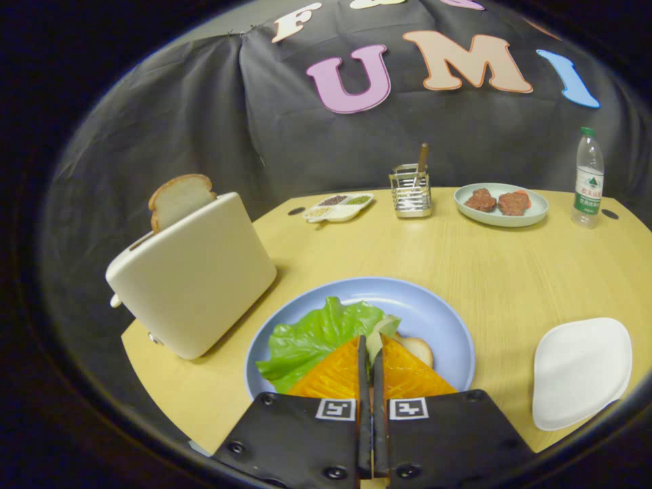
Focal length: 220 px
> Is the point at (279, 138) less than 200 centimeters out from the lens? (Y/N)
Y.
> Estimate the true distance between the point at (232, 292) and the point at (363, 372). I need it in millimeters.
About 248 millimeters.
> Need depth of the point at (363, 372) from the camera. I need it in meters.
About 0.093 meters.
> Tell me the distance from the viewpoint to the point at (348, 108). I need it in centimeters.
About 66.8 centimeters.
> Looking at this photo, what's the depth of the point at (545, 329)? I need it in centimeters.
About 12.4 centimeters.
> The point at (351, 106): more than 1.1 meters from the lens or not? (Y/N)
N.
